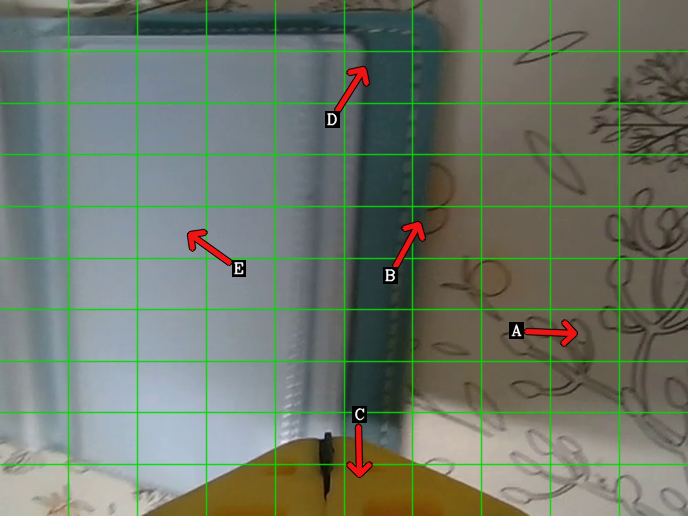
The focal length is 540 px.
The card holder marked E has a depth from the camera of 106 mm.
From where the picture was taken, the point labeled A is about 98 mm away.
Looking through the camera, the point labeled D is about 91 mm away.
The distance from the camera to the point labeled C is 76 mm.
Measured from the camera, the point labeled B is 97 mm away.
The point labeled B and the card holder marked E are 45 mm apart.
